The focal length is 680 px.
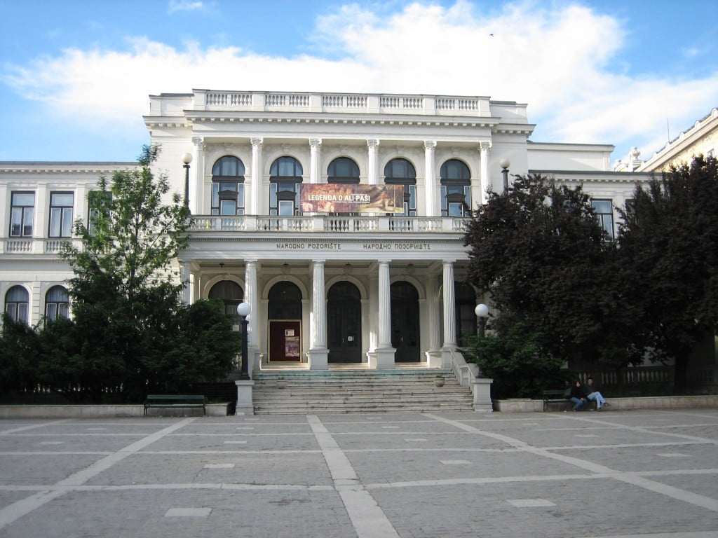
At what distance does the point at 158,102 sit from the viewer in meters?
36.0

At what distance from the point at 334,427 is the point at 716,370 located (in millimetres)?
21228

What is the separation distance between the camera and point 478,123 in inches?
1419

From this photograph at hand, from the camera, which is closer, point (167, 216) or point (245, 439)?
point (245, 439)

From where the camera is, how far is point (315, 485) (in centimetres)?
1041

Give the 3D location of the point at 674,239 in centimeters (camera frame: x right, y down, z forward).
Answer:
(1232, -114, 2659)

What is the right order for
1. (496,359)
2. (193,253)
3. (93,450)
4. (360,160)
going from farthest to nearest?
(360,160)
(193,253)
(496,359)
(93,450)

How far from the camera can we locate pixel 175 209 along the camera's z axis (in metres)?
27.7

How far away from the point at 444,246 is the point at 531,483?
21654mm

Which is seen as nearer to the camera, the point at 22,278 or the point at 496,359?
the point at 496,359

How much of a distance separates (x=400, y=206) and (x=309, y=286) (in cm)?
652

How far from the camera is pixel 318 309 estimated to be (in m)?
30.6

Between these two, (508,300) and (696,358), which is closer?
(508,300)

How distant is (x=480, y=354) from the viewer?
25891mm

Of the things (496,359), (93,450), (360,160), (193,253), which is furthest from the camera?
(360,160)

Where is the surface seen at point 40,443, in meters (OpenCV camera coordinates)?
(-7.22, 3.95, 15.42)

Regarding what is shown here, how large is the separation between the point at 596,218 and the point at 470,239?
5278mm

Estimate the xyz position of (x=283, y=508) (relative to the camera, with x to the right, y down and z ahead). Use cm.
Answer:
(-98, 312, 886)

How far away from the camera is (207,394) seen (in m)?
27.2

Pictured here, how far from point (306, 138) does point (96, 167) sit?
1150 cm

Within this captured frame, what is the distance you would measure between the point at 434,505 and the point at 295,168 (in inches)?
1133

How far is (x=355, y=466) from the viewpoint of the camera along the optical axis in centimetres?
1228

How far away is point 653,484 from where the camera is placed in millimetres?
10305
